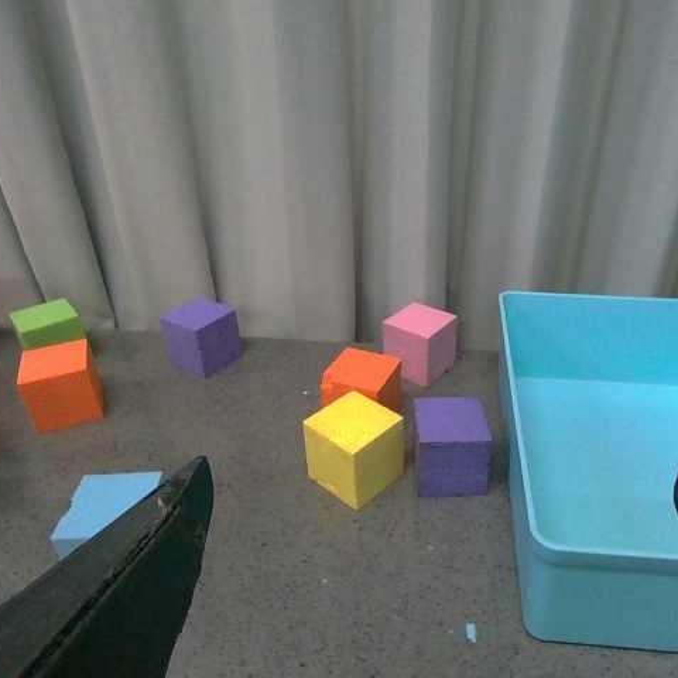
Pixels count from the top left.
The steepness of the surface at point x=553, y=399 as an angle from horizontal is 2°.
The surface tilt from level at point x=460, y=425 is 1°.
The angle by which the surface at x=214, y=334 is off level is 88°.
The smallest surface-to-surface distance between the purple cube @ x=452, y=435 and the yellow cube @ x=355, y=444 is 0.01 meters.
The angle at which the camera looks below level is 30°.
